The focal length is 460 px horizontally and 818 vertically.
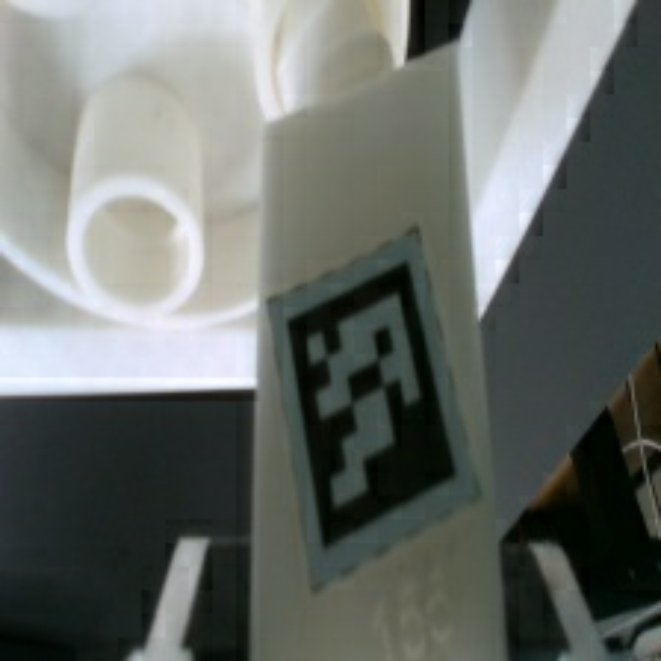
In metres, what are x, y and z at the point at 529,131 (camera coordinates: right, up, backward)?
(0.051, 0.029, -0.123)

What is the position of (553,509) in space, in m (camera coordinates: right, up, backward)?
(1.382, -0.656, -2.968)

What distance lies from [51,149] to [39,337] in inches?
1.16

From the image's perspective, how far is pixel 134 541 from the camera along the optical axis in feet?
0.918

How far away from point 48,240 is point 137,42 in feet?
0.128

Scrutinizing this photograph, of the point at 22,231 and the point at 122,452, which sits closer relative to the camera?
the point at 22,231

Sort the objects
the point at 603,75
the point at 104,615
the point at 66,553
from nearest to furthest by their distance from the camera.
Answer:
the point at 603,75
the point at 66,553
the point at 104,615

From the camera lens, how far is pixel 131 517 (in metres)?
0.264

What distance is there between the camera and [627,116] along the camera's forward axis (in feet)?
0.578

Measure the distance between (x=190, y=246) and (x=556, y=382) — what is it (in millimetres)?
228

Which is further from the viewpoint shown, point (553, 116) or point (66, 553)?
point (66, 553)

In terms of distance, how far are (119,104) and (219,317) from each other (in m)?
0.044

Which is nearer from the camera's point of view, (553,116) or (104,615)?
(553,116)

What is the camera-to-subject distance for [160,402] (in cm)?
21.3

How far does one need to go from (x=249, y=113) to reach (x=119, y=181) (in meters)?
0.038

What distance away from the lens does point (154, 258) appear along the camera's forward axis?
5.35 inches

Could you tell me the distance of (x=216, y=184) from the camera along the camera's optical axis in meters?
0.143

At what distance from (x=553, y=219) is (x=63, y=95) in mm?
182

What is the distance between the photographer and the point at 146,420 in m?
0.218

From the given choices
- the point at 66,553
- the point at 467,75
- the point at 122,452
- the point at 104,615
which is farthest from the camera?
the point at 104,615

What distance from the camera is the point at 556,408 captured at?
29.5 centimetres

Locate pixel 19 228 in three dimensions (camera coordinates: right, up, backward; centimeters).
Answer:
(-8.1, 1.4, -11.9)

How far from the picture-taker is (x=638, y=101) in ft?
0.569
